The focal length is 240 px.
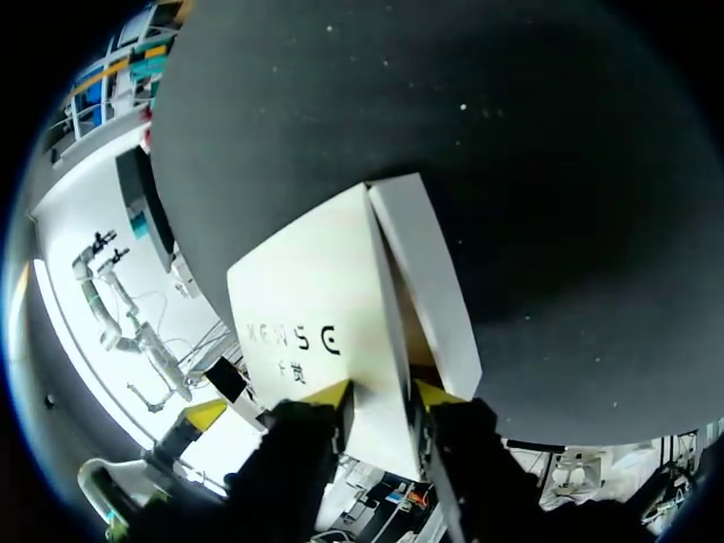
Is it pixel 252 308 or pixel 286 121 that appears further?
pixel 252 308

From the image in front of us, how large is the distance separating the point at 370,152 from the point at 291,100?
71mm

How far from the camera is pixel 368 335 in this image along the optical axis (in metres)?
0.10

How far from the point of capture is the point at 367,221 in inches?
3.50

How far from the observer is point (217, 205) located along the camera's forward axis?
230 mm

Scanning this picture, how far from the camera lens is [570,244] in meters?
0.08

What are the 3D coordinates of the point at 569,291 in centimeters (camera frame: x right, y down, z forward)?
(9.6, 0.1, 9.1)

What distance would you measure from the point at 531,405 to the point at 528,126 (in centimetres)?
19.2

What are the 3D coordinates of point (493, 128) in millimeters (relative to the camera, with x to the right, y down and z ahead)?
(48, -67, 73)

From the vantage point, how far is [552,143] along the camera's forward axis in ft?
0.20

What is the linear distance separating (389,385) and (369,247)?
0.06 metres

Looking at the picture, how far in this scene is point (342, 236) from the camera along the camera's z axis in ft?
0.32

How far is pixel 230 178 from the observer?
0.611 ft

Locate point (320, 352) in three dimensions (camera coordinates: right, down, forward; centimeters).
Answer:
(-3.2, 3.4, 12.5)

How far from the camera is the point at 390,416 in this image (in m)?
0.10

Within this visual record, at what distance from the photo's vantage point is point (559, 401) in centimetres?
12.9

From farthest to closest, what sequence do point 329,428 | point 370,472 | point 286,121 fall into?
point 370,472
point 286,121
point 329,428

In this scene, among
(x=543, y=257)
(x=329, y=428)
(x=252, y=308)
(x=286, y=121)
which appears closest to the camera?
(x=329, y=428)

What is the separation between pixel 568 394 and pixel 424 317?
14.2cm

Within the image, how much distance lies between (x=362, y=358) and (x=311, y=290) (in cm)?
4.3

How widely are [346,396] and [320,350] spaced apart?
35 mm

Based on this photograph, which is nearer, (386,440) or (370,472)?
(386,440)
